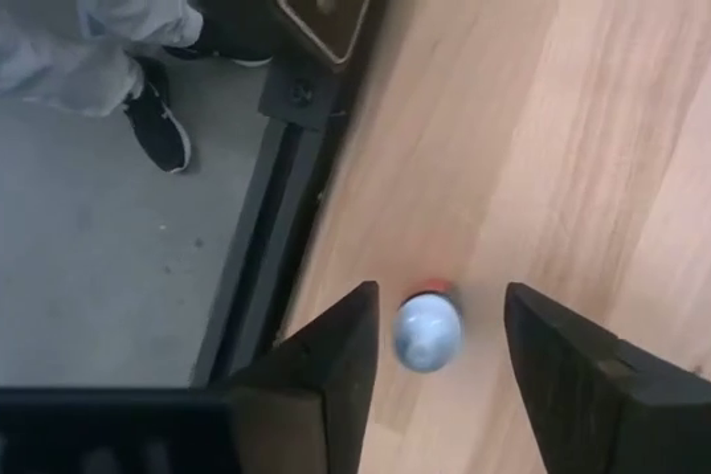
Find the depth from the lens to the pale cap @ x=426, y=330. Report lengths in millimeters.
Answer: Its depth is about 104 millimeters.
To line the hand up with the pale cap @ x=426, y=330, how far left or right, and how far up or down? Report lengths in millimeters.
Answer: Approximately 6 millimeters to the left and 2 millimeters down.
